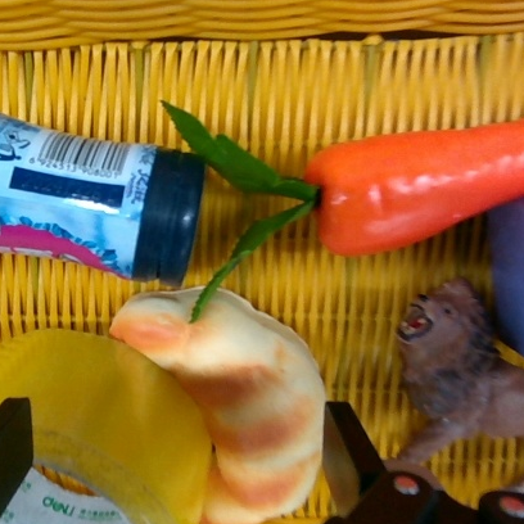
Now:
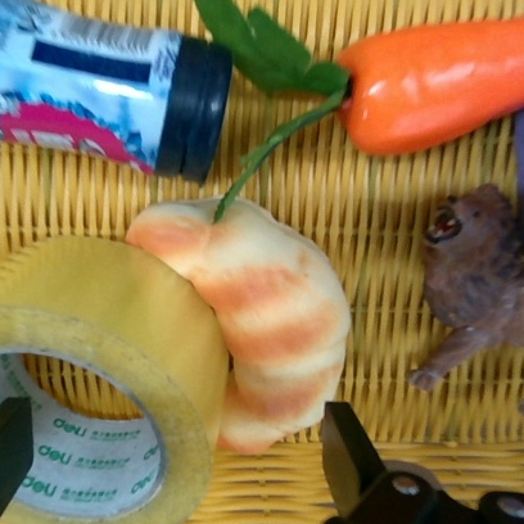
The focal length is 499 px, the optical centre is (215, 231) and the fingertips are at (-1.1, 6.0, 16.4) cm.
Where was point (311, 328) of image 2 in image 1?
[288, 423]
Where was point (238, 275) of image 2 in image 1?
[216, 372]
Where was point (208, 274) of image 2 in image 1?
[188, 369]
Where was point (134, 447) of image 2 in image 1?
out of view
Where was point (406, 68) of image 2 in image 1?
[372, 180]
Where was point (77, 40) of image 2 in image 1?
[54, 165]
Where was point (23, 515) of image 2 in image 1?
out of view
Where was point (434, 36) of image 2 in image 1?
[399, 148]
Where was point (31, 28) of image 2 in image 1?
[11, 156]
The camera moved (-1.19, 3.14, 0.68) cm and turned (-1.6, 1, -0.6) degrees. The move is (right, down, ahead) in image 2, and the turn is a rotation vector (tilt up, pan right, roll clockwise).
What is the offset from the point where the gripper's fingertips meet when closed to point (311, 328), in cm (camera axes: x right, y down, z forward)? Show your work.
Same point in image 1: (288, 423)
Lens distortion: small
Corrected for the turn = (288, 423) rotated by (1.6, -1, 0.6) degrees = (277, 407)
Parallax in y = 407 - 328 = 79 px
Pixels from centre = 407 - 231 = 176 px
Depth = (focal length * move down - pixels from centre * move ahead) / parallax = (499 * 3.14 - 176 * 0.68) / 79 = (1566.86 - 119.68) / 79 = 1447.18 / 79 = 18.3 cm
Right of the camera = (x - centre x) * depth / focal length = (311 - 215) * 18.3 / 499 = 3.5 cm
Down from the camera = (y - centre y) * depth / focal length = (328 - 231) * 18.3 / 499 = 3.6 cm
Offset = (right, down, depth) - fingertips = (3.5, 3.6, 18.3) - (-1.1, 6.0, 16.4) = (4.6, -2.4, 1.9) cm
Between the fingers? no
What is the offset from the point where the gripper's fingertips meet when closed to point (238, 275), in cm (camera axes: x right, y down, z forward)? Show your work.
Same point in image 1: (216, 372)
Lens distortion: small
Corrected for the turn = (216, 372) rotated by (1.6, -1, 0.6) degrees = (206, 357)
Parallax in y = 357 - 275 = 82 px
Pixels from centre = 357 - 231 = 126 px
Depth = (focal length * move down - pixels from centre * move ahead) / parallax = (499 * 3.14 - 126 * 0.68) / 82 = (1566.86 - 85.68) / 82 = 1481.18 / 82 = 18.1 cm
Right of the camera = (x - centre x) * depth / focal length = (238 - 215) * 18.1 / 499 = 0.8 cm
Down from the camera = (y - centre y) * depth / focal length = (275 - 231) * 18.1 / 499 = 1.6 cm
Offset = (right, down, depth) - fingertips = (0.8, 1.6, 18.1) - (-1.1, 6.0, 16.4) = (1.9, -4.4, 1.7) cm
Between the fingers? no
